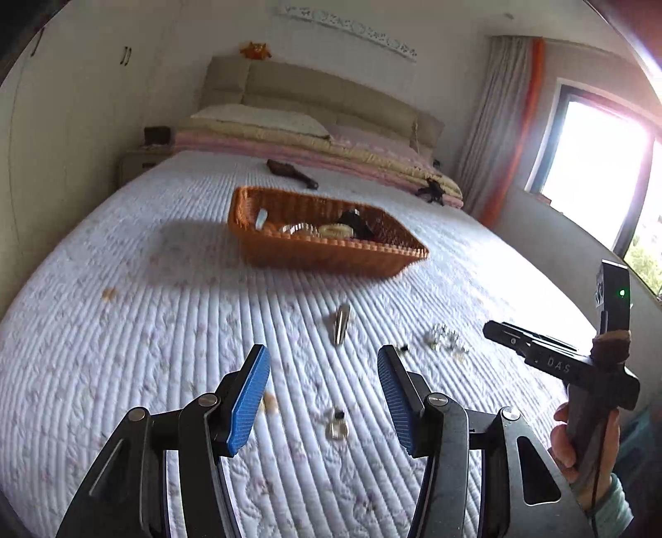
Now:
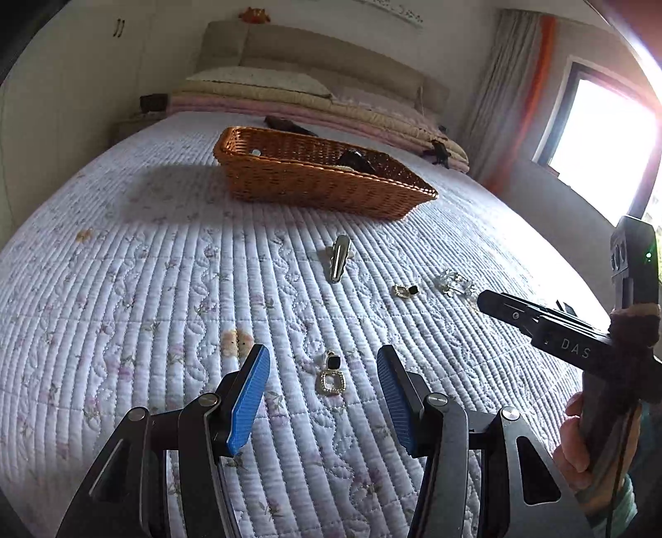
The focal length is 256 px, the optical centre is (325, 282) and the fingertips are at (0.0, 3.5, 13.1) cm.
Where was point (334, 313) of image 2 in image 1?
[338, 374]
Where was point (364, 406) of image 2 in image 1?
[363, 447]
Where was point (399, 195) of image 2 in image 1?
[394, 257]
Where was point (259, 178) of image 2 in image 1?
[271, 250]
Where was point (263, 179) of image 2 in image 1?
[274, 251]
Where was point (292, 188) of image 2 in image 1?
[298, 255]
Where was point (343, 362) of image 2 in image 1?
[347, 415]
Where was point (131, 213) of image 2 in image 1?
[153, 275]
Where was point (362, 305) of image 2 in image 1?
[361, 364]
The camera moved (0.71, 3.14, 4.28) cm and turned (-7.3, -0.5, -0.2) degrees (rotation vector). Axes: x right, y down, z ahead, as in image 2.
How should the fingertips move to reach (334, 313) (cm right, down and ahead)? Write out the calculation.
In image 1: (338, 374)
Lens distortion: too large to triangulate
Depth: about 18.9 cm
Right of the camera = (x - centre x) * depth / focal length = (334 - 325) * 18.9 / 256 = 0.7 cm
Down from the camera = (y - centre y) * depth / focal length = (313 - 282) * 18.9 / 256 = 2.3 cm
Offset = (right, down, depth) - fingertips = (0.7, 2.3, 18.9) - (0.0, 3.5, 13.1) = (0.7, -1.2, 5.8) cm
Would closing now pinch that exact spot? no
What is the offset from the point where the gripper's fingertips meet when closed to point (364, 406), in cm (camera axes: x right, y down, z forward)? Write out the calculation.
In image 1: (363, 447)
Lens distortion: too large to triangulate
Depth: about 13.9 cm
Right of the camera: about 2.3 cm
Down from the camera: about 7.3 cm
Offset = (right, down, depth) - fingertips = (2.3, 7.3, 13.9) - (0.0, 3.5, 13.1) = (2.3, 3.8, 0.8) cm
Would closing now pinch that exact spot? no
